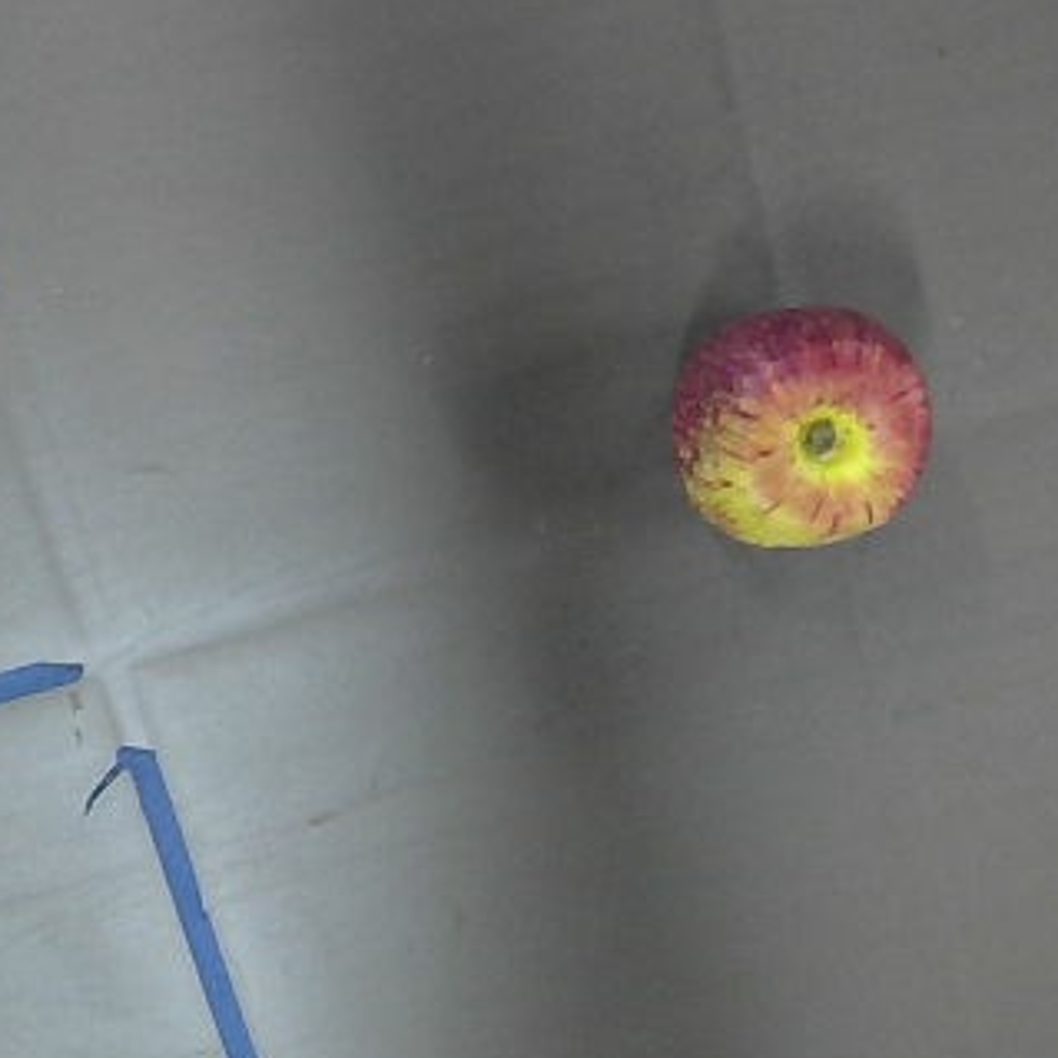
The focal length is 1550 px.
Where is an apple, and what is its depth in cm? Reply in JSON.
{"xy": [800, 412], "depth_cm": 42.0}
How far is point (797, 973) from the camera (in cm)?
52.7
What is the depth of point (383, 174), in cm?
46.2
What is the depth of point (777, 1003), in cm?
53.0
